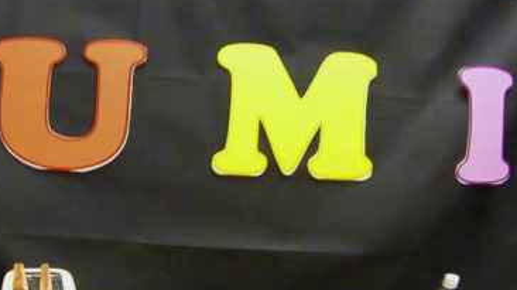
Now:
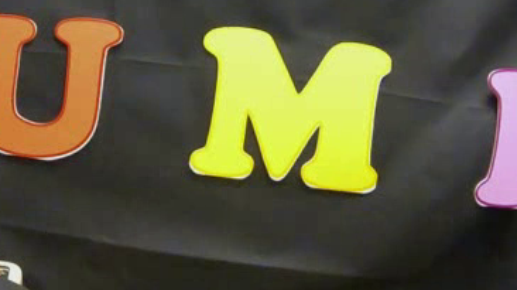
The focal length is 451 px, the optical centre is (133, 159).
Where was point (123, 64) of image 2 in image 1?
[147, 80]
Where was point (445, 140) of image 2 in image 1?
[427, 131]
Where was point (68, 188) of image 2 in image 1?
[99, 195]
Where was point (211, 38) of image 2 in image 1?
[224, 54]
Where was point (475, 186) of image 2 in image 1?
[456, 167]
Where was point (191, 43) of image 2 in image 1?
[206, 59]
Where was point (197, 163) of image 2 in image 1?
[218, 164]
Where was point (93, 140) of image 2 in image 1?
[124, 150]
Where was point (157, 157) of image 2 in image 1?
[180, 162]
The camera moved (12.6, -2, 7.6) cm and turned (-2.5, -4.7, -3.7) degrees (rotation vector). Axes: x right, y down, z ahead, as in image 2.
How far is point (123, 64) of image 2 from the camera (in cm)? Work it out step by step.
Same point in image 1: (147, 80)
Lens distortion: too large to triangulate
Estimated depth ≈ 77.2 cm
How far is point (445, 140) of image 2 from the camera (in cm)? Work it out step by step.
Same point in image 1: (427, 131)
Lens distortion: too large to triangulate
Estimated depth ≈ 65.4 cm
